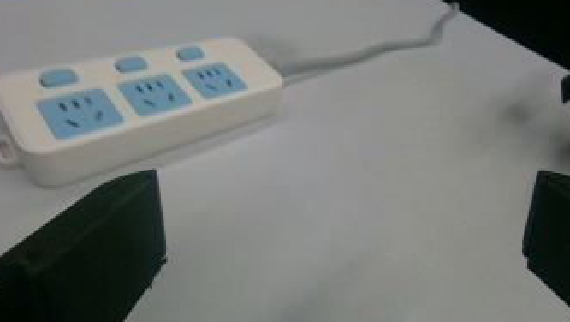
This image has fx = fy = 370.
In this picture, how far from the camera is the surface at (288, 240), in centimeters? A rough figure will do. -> 22
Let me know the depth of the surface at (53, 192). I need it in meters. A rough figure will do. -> 0.21
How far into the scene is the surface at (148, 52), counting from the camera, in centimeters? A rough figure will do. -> 26
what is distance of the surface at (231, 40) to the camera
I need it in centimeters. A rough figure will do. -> 30
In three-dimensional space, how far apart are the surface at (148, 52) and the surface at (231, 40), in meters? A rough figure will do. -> 0.07
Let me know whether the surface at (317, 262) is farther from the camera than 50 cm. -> No.
